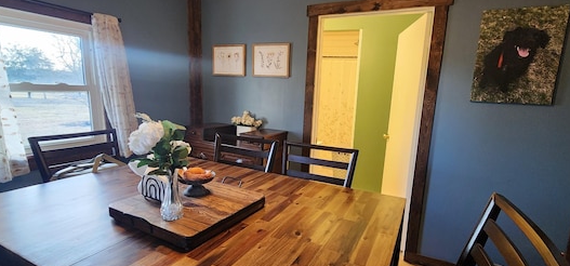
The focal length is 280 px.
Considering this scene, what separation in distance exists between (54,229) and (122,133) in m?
1.76

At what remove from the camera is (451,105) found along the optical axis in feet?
6.79

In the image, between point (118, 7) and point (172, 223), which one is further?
point (118, 7)

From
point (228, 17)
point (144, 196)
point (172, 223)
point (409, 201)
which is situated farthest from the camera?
point (228, 17)

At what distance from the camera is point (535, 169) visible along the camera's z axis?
1.86 metres

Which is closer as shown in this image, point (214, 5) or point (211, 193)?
point (211, 193)

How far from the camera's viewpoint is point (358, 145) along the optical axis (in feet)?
11.6

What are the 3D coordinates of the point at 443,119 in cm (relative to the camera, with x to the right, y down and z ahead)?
(123, -10, 210)

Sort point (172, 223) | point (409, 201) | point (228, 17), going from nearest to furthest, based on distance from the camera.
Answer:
point (172, 223) < point (409, 201) < point (228, 17)

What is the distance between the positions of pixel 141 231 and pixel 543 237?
1228mm

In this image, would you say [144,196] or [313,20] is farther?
[313,20]

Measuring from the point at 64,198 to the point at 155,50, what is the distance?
201 cm

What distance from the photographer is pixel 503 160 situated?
6.37 ft

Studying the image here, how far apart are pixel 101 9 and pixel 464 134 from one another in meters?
3.10

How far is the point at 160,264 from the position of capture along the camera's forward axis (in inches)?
33.7

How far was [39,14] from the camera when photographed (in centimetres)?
213

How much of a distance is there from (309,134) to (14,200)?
6.68 ft

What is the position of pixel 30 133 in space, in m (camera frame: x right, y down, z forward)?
(-1.90, 0.01, 2.20)

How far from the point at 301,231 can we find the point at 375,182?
110 inches

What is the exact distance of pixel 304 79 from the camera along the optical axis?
267 cm

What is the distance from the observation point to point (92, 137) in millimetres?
2658

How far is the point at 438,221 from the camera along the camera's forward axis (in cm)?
219

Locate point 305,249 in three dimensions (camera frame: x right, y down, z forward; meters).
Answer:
(0.07, 0.40, 0.95)
